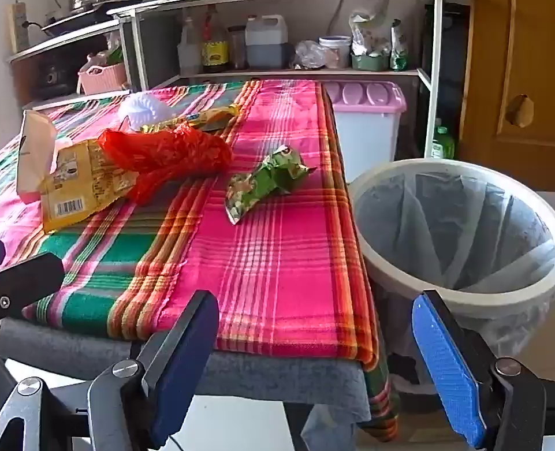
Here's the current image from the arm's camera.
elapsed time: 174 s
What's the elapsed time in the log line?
174 s
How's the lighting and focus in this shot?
It's well lit and reasonably sharp, though a bit soft in the background.
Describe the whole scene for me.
A table with a bright pink, green and orange plaid cloth has crumpled wrappers and a red plastic bag on it, and a round bin with a clear liner stands to its right. Behind are shelves with bottles and containers, a pale tub with a pink lid and a wooden door or cabinet. Dark gripper fingers with blue pads show along the bottom of the frame.
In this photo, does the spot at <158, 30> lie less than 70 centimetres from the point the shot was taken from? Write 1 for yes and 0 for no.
0
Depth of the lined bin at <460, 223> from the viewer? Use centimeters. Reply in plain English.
That's 42 centimetres.
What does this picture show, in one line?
Gripper fingers in front of a plaid-covered table with crumpled packaging on it, next to an open bin with a clear liner.
